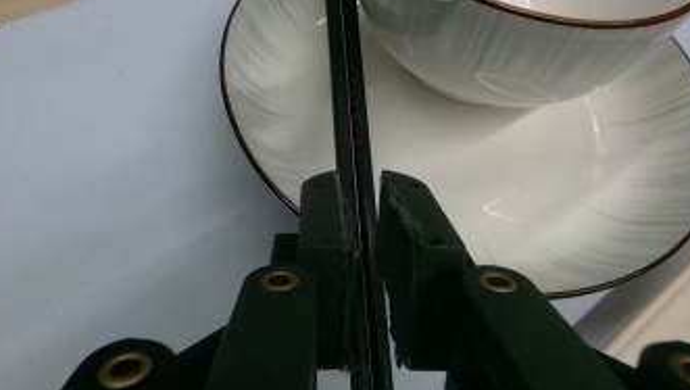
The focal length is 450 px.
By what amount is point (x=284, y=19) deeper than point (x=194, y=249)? approx. 34 millimetres
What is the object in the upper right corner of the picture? It is a pale, rounded cup or bowl with a brown rim.
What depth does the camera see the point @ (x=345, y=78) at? approx. 121 millimetres
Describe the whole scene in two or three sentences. A dark two-jawed gripper reaches in from the bottom of the picture, with a long, thin black item running between its jaws. Beyond it are pale dishes with brown rims, one resting inside another, on a white surface.
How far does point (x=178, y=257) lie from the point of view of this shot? approx. 153 millimetres
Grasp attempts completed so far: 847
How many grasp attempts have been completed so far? So far, 847 grasp attempts have been completed.
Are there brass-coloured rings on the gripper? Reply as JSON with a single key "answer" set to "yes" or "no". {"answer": "yes"}
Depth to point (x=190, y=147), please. approx. 173 millimetres
